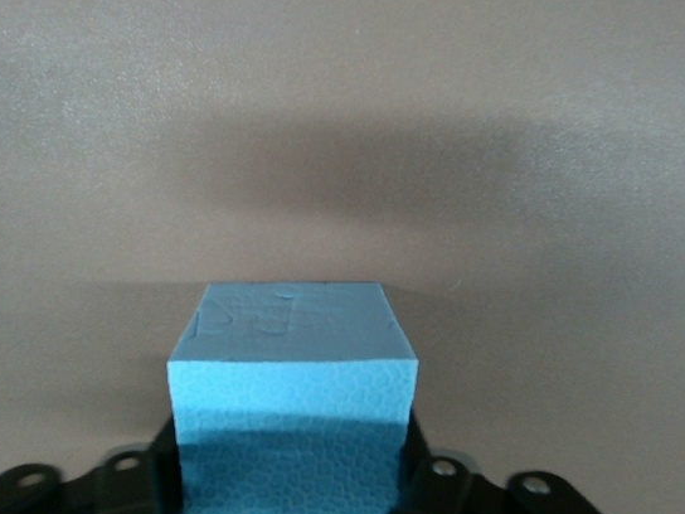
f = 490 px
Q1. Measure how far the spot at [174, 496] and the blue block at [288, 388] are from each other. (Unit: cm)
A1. 4.2

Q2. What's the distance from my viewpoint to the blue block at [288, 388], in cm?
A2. 11.6

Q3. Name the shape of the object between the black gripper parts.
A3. A box-like block with flat faces

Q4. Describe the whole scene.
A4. A blue block with a textured, foam-like front face sits at the bottom centre, between the black fingers of a gripper. Behind it is a plain grey-beige surface with soft shadows and a slight sheen. Nothing else is clearly visible.

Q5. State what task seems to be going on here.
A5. Gripping or moving a foam-like block

